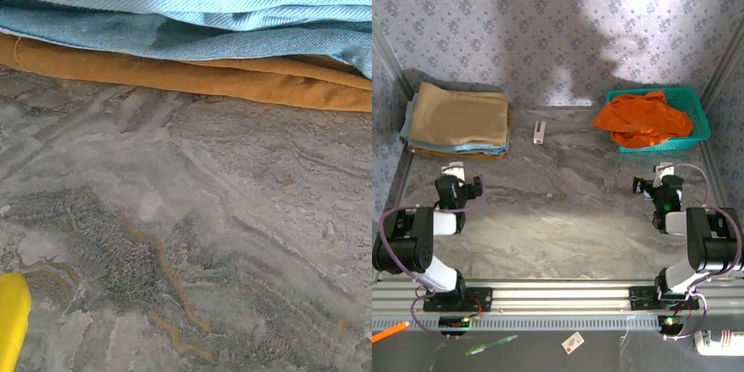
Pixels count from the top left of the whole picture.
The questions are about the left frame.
Prompt: sideways + vertical offset from gripper axis to the brown garment @ (279, 82)
[centimeters]
Response: Move 3.6 cm to the right and 1.7 cm up to align with the brown garment @ (279, 82).

Prompt: How far in front of the end effector tip, along its axis, is the brown garment @ (279, 82) (centimeters)?
Response: About 13.0 cm along the axis.

